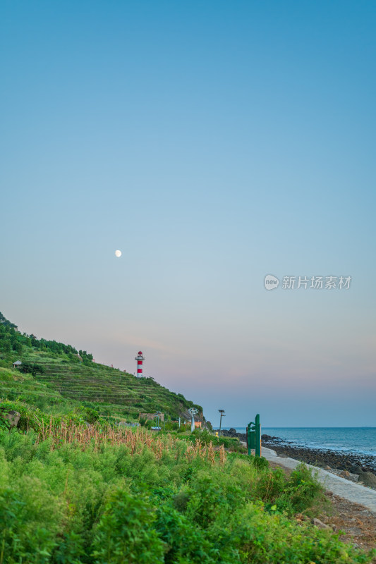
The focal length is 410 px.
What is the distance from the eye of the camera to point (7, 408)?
12.3 meters

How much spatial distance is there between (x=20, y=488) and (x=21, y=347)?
60.7m

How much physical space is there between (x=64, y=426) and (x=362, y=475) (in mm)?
12854

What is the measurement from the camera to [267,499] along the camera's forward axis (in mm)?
7773

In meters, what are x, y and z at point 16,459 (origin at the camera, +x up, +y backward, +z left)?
(-3.11, -7.22, 3.01)

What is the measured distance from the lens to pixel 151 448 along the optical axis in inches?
427

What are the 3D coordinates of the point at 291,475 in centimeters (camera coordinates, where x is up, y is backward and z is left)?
(-392, -833, -210)

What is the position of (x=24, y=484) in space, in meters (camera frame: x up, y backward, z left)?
(-2.02, -4.11, 1.63)

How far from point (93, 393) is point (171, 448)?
35494mm

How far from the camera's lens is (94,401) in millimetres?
42812

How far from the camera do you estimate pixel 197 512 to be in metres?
4.82

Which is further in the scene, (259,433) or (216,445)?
(216,445)

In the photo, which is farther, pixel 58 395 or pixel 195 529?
pixel 58 395

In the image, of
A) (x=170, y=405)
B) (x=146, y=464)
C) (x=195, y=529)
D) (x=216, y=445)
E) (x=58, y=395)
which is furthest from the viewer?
(x=170, y=405)

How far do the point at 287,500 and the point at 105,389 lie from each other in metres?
43.9

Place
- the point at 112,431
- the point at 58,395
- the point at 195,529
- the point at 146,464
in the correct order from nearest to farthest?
the point at 195,529
the point at 146,464
the point at 112,431
the point at 58,395

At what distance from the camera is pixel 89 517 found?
4391mm

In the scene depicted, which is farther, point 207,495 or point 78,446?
point 78,446

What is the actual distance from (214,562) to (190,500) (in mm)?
904

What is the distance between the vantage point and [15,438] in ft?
32.4

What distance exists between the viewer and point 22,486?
4.14m

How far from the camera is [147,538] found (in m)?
3.23

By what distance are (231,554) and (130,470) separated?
14.6 ft
